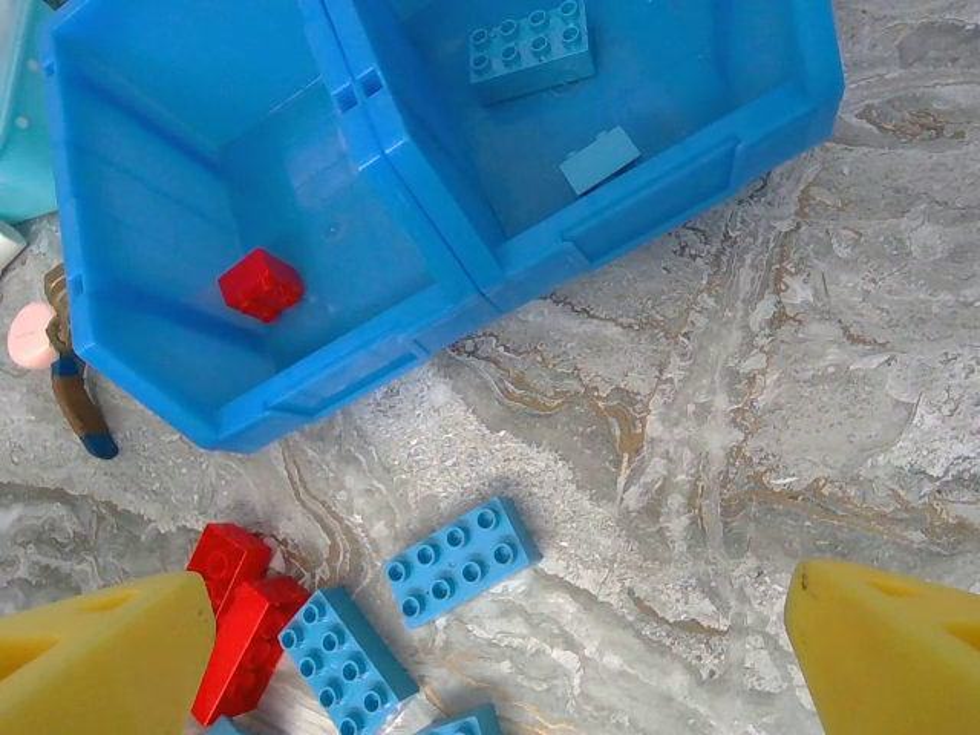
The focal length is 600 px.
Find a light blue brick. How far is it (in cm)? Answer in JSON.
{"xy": [529, 46], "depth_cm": 30.8}
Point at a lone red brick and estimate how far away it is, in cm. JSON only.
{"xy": [261, 284], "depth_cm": 31.9}
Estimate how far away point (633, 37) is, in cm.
30.8
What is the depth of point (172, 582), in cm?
8.5
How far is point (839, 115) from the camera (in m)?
0.264
